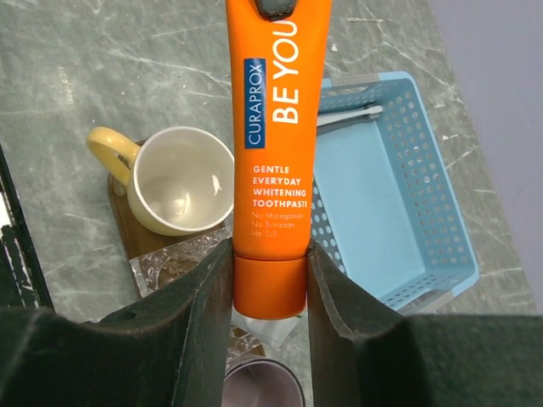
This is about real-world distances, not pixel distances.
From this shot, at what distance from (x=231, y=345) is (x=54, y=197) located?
21.8 centimetres

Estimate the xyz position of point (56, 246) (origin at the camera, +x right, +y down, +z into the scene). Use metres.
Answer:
(-0.198, 0.040, 0.345)

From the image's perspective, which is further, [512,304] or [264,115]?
[512,304]

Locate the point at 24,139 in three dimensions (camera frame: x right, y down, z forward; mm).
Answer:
(-231, -60, 349)

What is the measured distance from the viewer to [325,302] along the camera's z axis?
0.274 feet

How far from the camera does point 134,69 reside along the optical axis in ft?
1.336

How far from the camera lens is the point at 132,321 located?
6.9cm

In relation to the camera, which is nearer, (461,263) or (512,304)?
(461,263)

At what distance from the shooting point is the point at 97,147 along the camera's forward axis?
0.273 m

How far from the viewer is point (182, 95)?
42.7 centimetres

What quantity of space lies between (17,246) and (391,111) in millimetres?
476

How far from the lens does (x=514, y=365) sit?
30 millimetres

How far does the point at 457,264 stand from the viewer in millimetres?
498

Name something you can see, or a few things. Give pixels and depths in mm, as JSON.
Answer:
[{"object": "tray", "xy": [132, 236], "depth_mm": 346}, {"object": "orange toothpaste tube", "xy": [275, 127], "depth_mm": 131}, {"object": "yellow cup", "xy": [177, 182], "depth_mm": 366}]

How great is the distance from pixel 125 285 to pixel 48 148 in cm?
15.0

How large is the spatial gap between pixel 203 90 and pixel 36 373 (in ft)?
1.432

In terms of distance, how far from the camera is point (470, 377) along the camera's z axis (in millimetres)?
29

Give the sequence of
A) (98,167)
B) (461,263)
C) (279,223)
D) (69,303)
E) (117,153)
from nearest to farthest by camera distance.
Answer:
(279,223)
(117,153)
(69,303)
(98,167)
(461,263)
